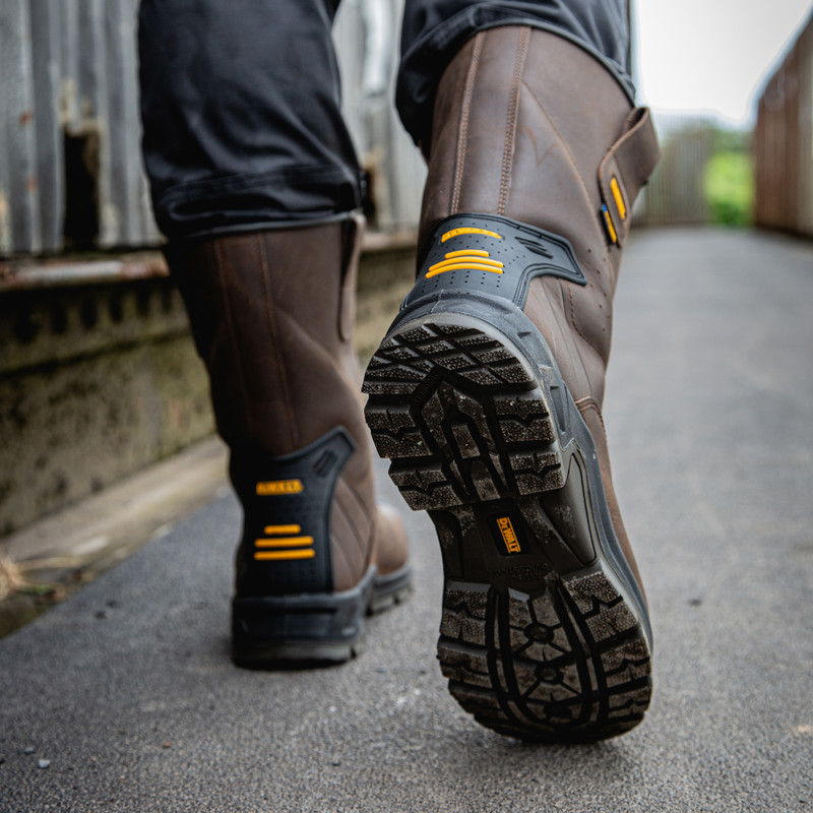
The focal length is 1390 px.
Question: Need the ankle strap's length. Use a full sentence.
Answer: Measured along its longest side, the ankle strap is about 0.08 metres.

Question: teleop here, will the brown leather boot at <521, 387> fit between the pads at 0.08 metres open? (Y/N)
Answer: N

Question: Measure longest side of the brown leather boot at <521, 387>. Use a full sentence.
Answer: The estimate for the length of the brown leather boot at <521, 387> is 0.36 metres.

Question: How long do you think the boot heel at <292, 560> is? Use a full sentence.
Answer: The estimated length of the boot heel at <292, 560> is 0.13 metres.

